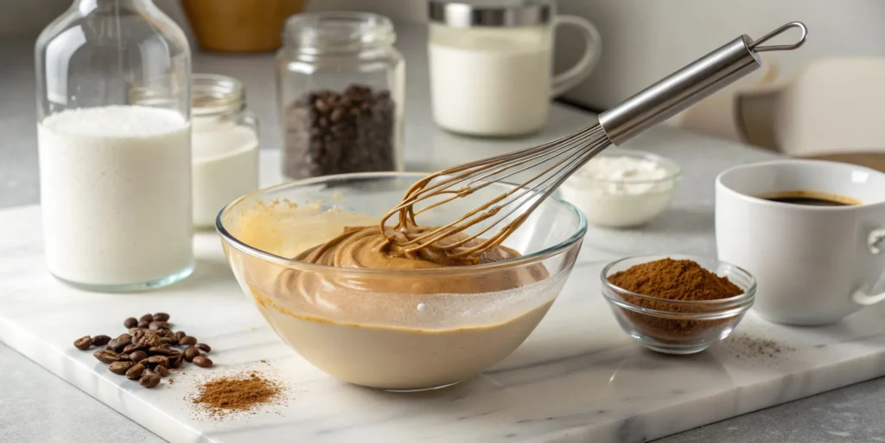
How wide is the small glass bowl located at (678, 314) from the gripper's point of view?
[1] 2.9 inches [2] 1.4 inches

1

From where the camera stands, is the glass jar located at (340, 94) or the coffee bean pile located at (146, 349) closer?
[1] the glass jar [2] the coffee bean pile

2

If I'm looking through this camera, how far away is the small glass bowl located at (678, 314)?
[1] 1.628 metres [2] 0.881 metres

2

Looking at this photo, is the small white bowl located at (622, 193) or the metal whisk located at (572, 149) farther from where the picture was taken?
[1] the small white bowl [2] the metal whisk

1

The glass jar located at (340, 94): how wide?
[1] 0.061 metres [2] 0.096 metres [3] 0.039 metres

2

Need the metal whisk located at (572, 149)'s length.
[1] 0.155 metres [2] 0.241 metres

2

